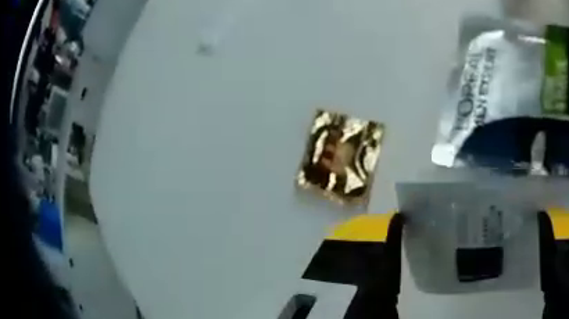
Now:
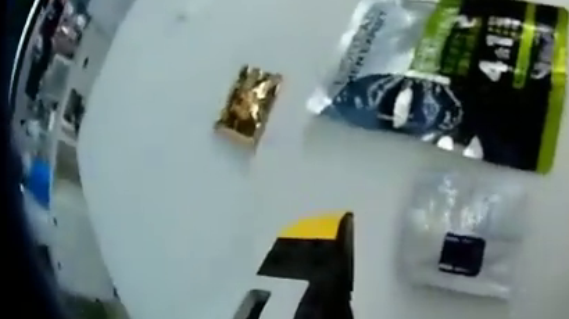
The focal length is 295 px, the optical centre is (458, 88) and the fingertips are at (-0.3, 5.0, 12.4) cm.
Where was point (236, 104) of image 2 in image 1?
[322, 157]
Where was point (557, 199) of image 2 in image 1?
out of view
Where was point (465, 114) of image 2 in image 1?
out of view
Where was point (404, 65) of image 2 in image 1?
[533, 107]
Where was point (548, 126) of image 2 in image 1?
out of view
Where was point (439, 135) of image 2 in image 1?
out of view
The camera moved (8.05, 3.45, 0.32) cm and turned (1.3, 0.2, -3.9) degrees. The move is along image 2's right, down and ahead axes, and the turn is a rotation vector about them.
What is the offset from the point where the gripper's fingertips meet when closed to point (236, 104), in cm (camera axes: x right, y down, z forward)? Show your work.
In image 1: (322, 157)
Lens distortion: too large to triangulate
Depth by eye ~ 19.2 cm
Right of the camera ~ -18.4 cm
Down from the camera ~ 1.3 cm
Offset = (right, down, depth) - fingertips = (-18.4, 1.3, 19.2) - (-0.3, 5.0, 12.4) = (-18.1, -3.7, 6.8) cm
Would the fingertips close on that exact spot? no
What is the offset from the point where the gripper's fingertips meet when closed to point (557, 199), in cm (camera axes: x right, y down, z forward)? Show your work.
In image 1: out of view, so can't triangulate
Depth by eye ~ 14.4 cm
Right of the camera ~ 5.3 cm
Down from the camera ~ 5.9 cm
Offset = (right, down, depth) - fingertips = (5.3, 5.9, 14.4) - (-0.3, 5.0, 12.4) = (5.6, 0.9, 2.0) cm
Would the fingertips close on that exact spot? no
